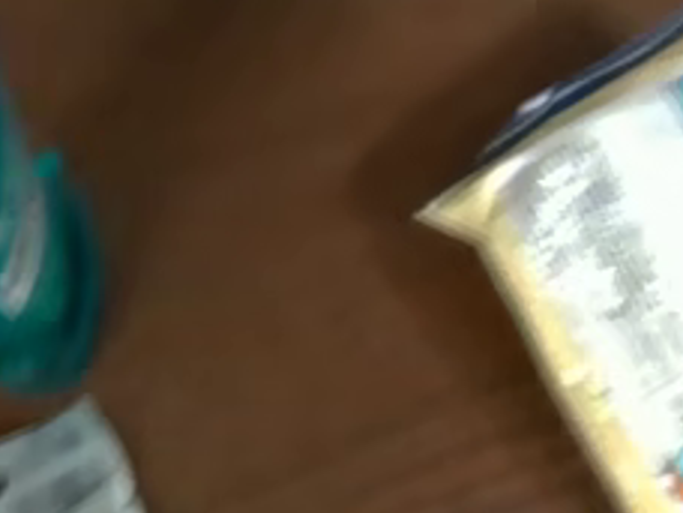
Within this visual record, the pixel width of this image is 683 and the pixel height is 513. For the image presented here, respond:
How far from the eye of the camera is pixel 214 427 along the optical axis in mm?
333

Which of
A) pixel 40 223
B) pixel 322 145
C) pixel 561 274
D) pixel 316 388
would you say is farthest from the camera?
pixel 322 145

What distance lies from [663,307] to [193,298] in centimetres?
16.0

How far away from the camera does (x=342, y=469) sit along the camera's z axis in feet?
1.08

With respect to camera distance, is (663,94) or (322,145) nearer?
(663,94)

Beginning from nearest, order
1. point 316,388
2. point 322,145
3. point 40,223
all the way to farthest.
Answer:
point 40,223
point 316,388
point 322,145

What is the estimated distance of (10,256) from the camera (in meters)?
0.24

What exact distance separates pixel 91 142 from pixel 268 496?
0.15m

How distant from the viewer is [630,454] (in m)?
0.30

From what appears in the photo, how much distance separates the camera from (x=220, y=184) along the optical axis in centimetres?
36.0

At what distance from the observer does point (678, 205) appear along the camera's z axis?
31.5 centimetres

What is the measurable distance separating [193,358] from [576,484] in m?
0.14

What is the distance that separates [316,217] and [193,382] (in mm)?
74

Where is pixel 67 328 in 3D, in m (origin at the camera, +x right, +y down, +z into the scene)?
(-0.087, 0.023, 0.309)

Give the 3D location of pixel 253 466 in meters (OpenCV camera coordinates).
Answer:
(-0.030, 0.071, 0.330)

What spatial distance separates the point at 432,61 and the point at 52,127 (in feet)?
0.48

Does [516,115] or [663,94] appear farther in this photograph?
[516,115]

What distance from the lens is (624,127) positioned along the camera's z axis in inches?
12.44

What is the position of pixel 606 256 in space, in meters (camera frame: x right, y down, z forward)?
(0.086, 0.000, 0.313)

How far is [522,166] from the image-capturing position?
1.029 ft

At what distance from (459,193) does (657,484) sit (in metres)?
0.11

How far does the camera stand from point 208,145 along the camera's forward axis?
36.4 cm

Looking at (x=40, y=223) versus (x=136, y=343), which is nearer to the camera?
(x=40, y=223)
